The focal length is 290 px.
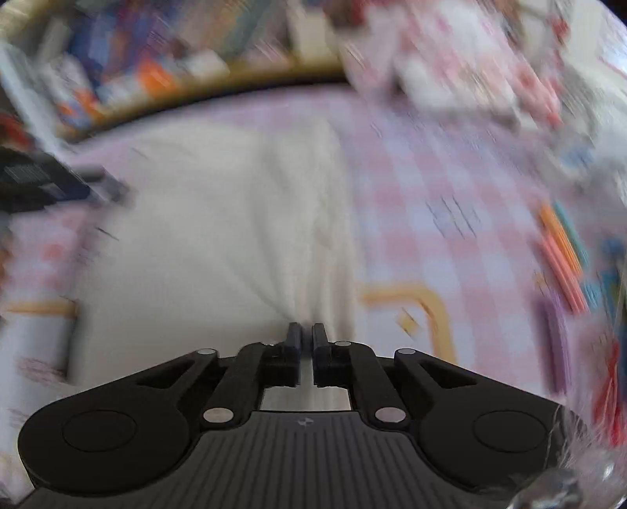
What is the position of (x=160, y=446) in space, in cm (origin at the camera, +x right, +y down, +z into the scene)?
(-2.7, 3.5, 4.2)

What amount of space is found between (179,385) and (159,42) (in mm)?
525

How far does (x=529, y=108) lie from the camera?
0.831ft

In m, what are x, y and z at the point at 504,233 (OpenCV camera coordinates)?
(0.172, -0.024, 0.206)

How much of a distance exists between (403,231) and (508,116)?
24.6 centimetres

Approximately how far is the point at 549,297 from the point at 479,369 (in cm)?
8.6

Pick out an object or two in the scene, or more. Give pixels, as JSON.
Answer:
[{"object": "cream garment", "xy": [219, 219]}]

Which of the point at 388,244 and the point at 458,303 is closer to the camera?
the point at 458,303

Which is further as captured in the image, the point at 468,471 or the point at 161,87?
the point at 161,87

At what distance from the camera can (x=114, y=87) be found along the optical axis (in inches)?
14.05

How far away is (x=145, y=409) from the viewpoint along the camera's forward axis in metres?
0.05

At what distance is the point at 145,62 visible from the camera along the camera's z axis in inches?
14.47

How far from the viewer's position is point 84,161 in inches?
15.11

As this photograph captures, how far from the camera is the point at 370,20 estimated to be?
0.28m

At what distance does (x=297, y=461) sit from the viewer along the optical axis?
4.3cm

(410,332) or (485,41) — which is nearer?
(410,332)

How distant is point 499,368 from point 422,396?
0.463ft

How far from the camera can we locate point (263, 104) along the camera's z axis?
0.36 metres
